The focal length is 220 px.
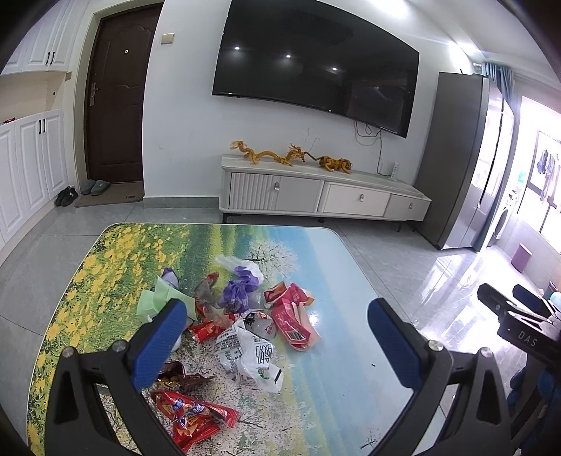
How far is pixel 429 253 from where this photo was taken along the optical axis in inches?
60.92

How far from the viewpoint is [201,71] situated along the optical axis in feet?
3.318

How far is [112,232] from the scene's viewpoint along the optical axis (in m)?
0.399

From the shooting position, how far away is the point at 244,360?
0.635ft

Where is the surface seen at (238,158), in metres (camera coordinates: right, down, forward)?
(-0.246, -0.495, 1.295)

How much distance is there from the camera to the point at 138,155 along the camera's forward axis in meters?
1.696

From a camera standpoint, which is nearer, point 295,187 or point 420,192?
point 295,187

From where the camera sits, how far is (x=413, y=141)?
161.3cm

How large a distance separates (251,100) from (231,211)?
2.447 feet

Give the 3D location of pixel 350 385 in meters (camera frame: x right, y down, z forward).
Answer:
(0.094, 0.192, 0.218)

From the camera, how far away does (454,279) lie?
126.4 centimetres

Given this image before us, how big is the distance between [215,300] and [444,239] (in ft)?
6.727

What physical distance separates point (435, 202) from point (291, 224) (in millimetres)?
1417

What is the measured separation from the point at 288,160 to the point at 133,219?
1.177 m

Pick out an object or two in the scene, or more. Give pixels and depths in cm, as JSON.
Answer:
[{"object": "white plastic bag", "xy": [250, 354], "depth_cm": 20.0}, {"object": "red pouch", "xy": [293, 320], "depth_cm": 27.1}, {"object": "table", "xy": [333, 253], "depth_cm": 46.7}]

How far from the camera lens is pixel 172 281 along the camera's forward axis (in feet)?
0.974

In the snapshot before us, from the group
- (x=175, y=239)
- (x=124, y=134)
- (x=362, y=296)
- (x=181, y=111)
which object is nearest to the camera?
(x=362, y=296)

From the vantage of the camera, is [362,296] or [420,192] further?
[420,192]
